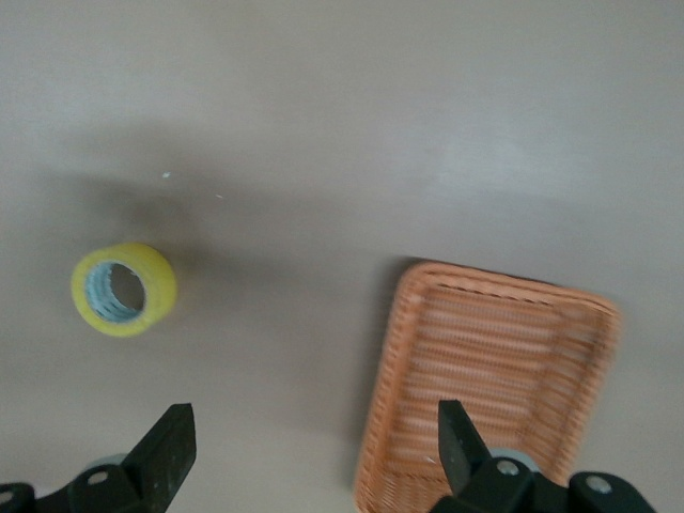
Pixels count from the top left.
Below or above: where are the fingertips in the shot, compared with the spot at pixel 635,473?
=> above
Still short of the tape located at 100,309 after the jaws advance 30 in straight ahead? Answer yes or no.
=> no
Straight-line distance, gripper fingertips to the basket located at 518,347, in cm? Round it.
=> 42 cm
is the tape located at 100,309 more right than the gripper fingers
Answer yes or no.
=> no
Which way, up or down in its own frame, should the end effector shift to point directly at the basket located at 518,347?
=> down
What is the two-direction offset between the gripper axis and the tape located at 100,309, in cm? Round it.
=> left 28 cm and down 4 cm
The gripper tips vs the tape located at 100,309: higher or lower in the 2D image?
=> lower
